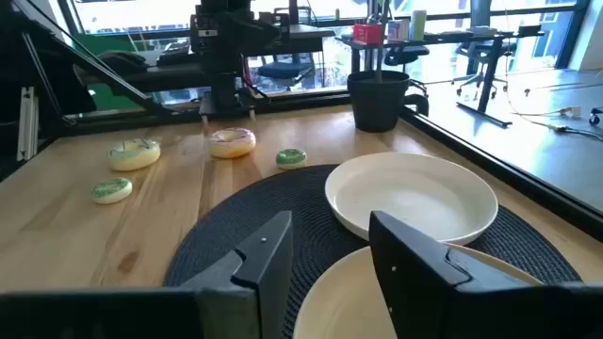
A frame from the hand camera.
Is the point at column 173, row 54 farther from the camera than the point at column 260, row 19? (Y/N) Y
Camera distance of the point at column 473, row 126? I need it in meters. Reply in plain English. I'd estimate 2.775 m.
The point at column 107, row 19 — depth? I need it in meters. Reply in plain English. It's roughly 2.833 m from the lens.
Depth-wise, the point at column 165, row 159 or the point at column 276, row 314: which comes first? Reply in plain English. the point at column 276, row 314
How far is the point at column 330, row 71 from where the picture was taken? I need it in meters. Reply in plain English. 3.261 m from the camera.
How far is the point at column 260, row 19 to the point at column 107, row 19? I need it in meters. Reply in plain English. Approximately 3.128 m.
